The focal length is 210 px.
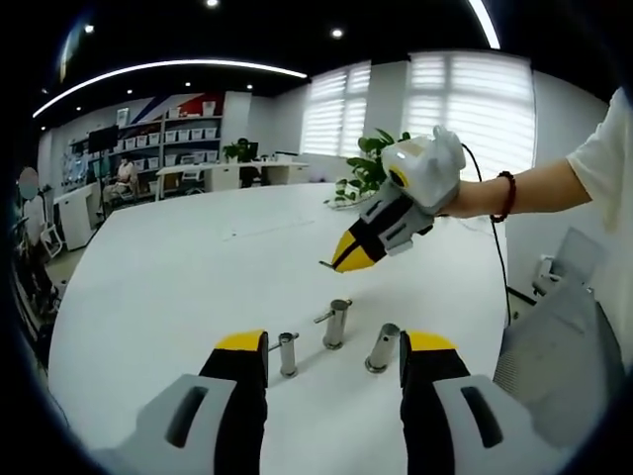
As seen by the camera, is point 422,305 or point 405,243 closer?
point 405,243

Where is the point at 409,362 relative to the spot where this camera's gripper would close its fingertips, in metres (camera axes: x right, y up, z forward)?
(0.030, 0.007, -0.043)

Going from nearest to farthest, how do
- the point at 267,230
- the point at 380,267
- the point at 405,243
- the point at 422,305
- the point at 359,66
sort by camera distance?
the point at 405,243 → the point at 422,305 → the point at 380,267 → the point at 267,230 → the point at 359,66

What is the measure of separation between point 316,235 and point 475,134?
2332 millimetres

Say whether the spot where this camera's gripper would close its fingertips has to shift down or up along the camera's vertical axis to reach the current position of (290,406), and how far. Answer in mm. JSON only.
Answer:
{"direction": "down", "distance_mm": 100}

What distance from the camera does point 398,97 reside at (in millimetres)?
2287

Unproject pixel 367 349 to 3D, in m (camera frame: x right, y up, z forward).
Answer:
(0.045, -0.134, 0.230)

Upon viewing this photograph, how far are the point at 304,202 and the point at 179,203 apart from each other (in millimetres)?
557

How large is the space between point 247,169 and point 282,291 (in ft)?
13.61

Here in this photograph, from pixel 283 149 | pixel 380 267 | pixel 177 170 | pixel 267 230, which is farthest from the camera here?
pixel 283 149

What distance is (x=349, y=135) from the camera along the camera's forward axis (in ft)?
10.44

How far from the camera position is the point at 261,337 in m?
0.09

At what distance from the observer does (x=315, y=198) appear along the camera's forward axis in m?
0.94

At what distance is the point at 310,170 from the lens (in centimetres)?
397.6

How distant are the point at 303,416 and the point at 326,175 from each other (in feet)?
12.53

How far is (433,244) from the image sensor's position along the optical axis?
58.4 cm

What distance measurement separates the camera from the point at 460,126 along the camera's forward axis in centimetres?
179.7

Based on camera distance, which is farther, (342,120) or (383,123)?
(342,120)

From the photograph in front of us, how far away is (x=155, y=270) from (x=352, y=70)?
4012mm

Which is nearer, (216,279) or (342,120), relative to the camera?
(216,279)

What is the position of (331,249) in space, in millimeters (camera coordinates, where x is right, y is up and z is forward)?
(3, -20, 478)

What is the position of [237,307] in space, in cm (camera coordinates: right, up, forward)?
(-13.4, -9.5, 27.0)

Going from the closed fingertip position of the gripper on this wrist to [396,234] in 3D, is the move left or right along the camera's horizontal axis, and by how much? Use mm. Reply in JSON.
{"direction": "right", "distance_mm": 69}

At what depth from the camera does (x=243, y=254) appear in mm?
407

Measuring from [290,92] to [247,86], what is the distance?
4.089 ft

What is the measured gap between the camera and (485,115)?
1.52m

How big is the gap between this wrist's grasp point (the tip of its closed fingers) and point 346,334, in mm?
151
